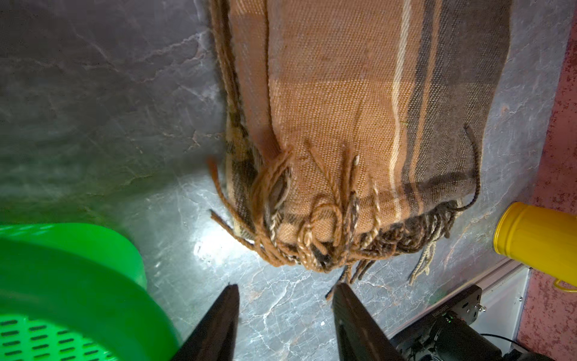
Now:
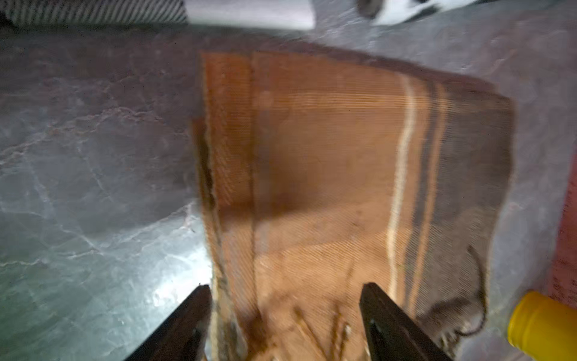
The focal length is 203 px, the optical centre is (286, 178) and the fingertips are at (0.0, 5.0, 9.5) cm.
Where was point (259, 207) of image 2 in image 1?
[272, 20]
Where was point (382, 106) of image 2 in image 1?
out of view
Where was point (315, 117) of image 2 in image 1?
out of view
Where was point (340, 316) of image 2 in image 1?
[349, 150]
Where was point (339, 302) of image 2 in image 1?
[347, 142]
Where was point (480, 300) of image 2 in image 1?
[474, 178]
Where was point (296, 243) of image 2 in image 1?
[306, 75]
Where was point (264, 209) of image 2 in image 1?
[277, 23]
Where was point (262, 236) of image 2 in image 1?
[275, 55]
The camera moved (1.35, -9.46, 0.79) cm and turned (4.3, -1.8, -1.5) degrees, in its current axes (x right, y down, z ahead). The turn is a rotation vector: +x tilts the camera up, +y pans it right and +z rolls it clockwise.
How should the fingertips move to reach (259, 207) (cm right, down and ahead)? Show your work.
In image 1: (272, 20)
Lens distortion: small
Without the rotation = (272, 20) rotated by (-4.3, 1.8, 1.5) degrees = (283, 43)
Parallax in y = 43 - 207 = -164 px
Pixels from centre = 43 - 178 = -135 px
Depth = (focal length × move down - pixels from centre × move ahead) / parallax = (203 × (-9.46) - (-135) × 0.79) / (-164) = (-1920.38 - (-106.65)) / (-164) = -1813.73 / (-164) = 11.1 cm
Right of the camera ≈ -1.5 cm
Down from the camera ≈ 1.4 cm
Offset = (right, down, depth) - fingertips = (-1.5, 1.4, 11.1) - (0.0, 5.0, 9.5) = (-1.5, -3.6, 1.6) cm
Between the fingers? no
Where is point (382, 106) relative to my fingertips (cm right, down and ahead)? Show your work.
In image 1: out of view, so can't triangulate
Estimated depth ≈ 13.1 cm
Right of the camera ≈ 6.2 cm
Down from the camera ≈ -4.4 cm
Offset = (right, down, depth) - fingertips = (6.2, -4.4, 13.1) - (0.0, 5.0, 9.5) = (6.2, -9.4, 3.6) cm
Between the fingers? no
